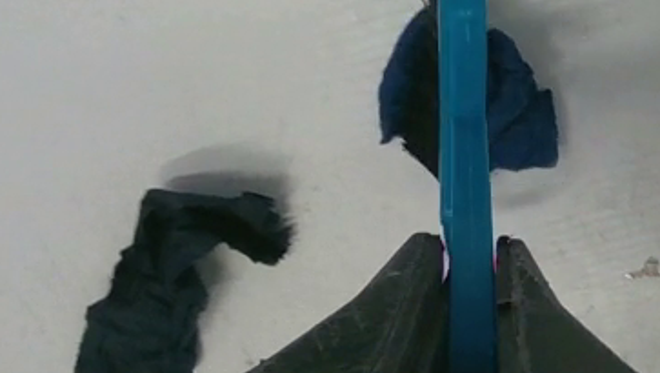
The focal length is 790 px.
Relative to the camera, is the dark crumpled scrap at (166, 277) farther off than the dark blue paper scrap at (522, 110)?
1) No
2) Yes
2
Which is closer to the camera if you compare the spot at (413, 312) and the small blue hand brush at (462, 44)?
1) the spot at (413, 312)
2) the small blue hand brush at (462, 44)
1
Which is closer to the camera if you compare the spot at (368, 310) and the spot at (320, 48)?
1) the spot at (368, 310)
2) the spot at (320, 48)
1
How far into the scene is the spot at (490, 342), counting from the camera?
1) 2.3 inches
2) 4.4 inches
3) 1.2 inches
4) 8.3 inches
2
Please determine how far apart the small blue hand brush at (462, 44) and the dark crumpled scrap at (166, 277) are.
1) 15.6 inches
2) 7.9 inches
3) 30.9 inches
2
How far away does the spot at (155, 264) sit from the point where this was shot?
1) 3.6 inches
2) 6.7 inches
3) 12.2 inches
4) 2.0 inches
3
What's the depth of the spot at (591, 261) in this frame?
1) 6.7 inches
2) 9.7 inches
2
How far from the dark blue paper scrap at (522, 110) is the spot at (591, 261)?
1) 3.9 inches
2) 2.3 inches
2
